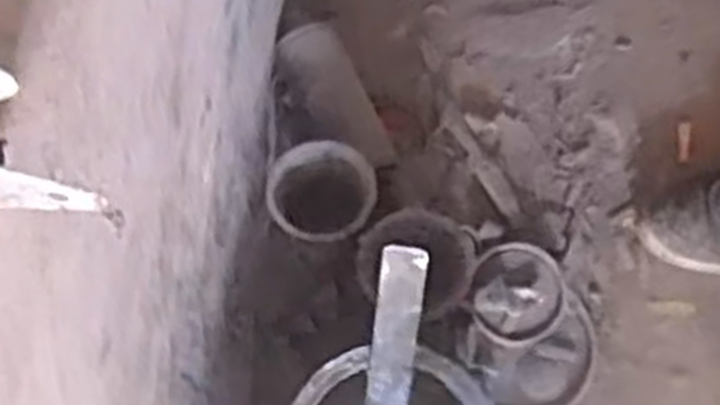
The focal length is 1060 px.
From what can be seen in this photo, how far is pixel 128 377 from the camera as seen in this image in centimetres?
65.4

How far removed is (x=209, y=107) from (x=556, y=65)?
48.6cm

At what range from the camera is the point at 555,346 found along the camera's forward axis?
3.353ft

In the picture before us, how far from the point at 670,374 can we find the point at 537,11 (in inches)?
15.91

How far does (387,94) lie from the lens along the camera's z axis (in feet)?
3.637

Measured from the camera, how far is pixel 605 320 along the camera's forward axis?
1035mm

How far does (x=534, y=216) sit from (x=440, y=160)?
11.2cm

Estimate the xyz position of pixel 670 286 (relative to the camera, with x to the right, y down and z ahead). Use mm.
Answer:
(307, 83, 1049)

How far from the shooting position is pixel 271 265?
103.4 cm

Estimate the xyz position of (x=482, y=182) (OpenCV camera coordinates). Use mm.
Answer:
(124, -20, 1074)

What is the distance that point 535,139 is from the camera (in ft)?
3.586

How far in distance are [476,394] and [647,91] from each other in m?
0.451

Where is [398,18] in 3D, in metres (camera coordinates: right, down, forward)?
(0.042, -0.197, 1.136)

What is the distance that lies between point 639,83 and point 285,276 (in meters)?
0.426

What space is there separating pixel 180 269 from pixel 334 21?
0.452 m

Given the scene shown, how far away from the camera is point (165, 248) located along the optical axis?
689mm

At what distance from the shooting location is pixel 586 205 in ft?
3.516

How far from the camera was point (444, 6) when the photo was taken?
114.3cm
